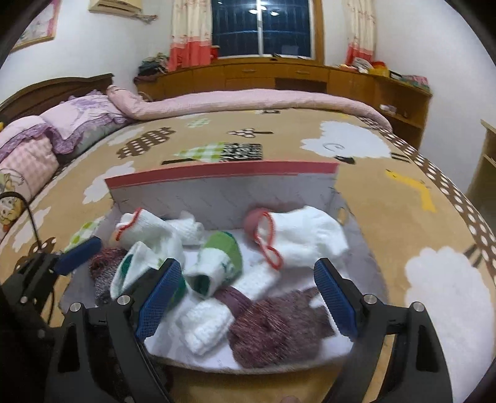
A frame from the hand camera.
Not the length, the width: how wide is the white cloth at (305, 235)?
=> That'd be about 5.2 centimetres.
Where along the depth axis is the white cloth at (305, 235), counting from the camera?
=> Roughly 15.9 centimetres.
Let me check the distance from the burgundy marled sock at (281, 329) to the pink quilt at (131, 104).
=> Roughly 121.5 centimetres.
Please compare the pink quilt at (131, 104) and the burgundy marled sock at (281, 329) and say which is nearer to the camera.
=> Pretty sure it's the burgundy marled sock.
